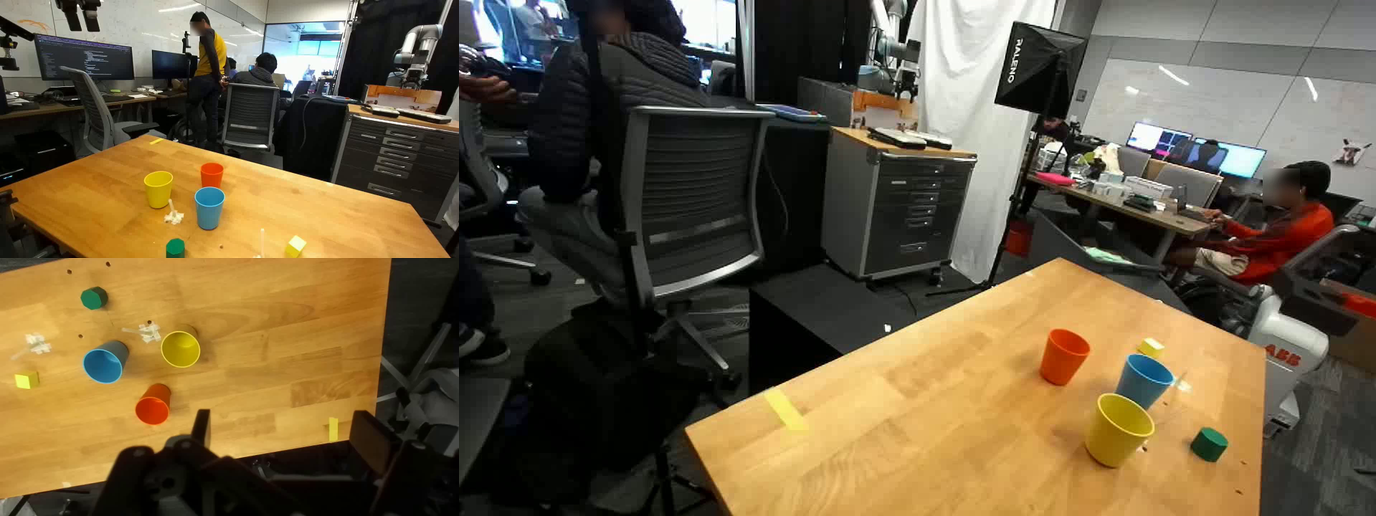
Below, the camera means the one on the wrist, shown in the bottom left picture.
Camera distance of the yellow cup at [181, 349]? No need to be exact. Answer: 593 mm
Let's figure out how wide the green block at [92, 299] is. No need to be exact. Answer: 50 mm
